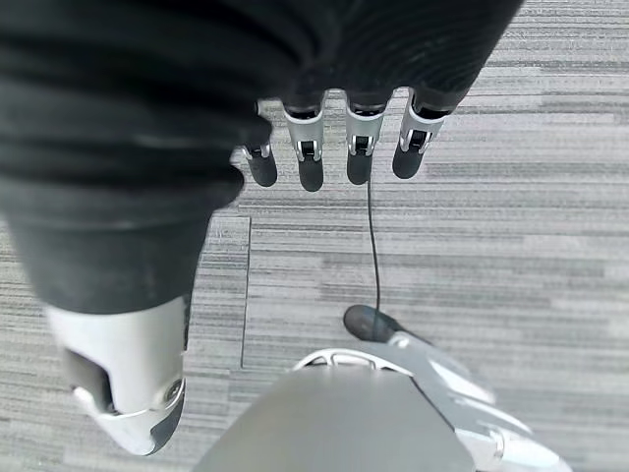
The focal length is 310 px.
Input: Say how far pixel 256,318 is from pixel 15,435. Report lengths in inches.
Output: 23.1 in
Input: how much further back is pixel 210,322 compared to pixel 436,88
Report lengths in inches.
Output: 19.3 in
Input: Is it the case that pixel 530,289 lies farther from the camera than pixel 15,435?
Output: no
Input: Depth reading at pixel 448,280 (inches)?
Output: 21.0 in
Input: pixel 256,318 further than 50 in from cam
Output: no
